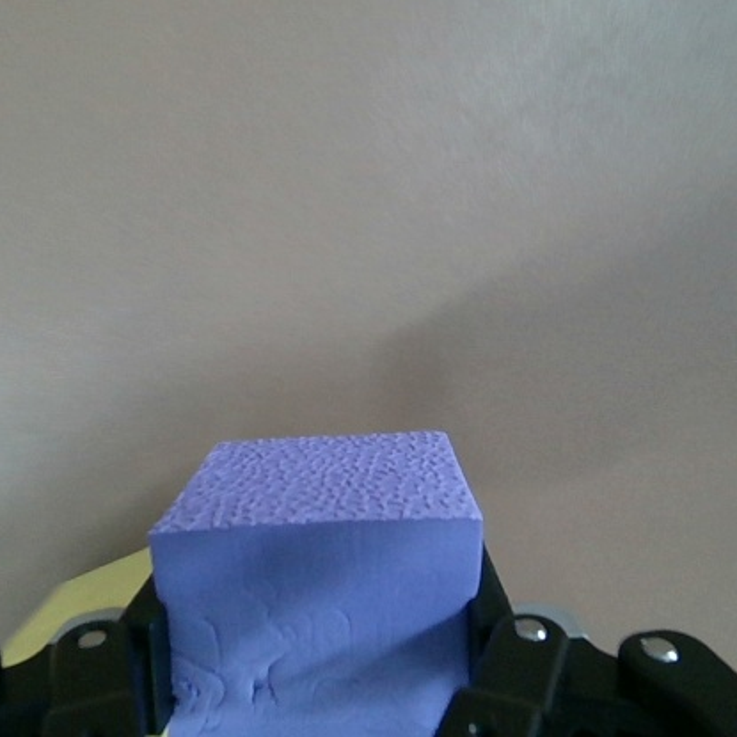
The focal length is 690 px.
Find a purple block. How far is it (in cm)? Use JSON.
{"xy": [316, 560], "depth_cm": 12.5}
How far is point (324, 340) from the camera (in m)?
0.259
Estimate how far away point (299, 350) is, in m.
0.260
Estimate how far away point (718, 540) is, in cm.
26.6
